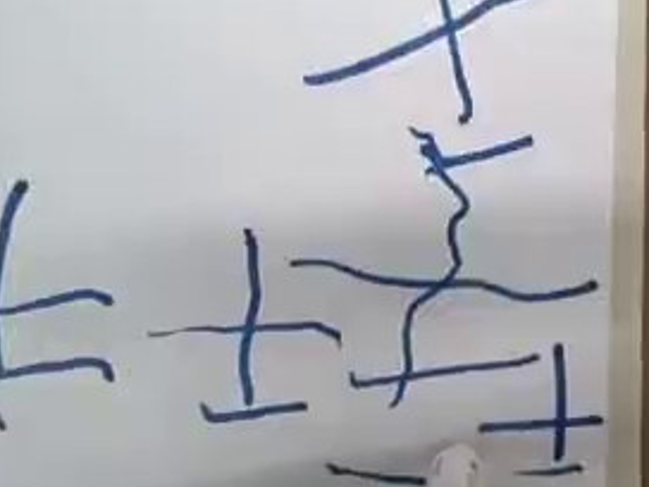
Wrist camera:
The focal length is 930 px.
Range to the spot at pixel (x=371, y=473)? Approximately 26.1 cm
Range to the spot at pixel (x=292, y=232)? Approximately 25.1 cm
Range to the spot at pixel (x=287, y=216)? Approximately 25.0 cm
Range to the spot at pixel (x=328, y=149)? Approximately 24.6 cm
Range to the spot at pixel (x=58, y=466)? Approximately 26.7 cm
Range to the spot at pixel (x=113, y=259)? Approximately 25.6 cm
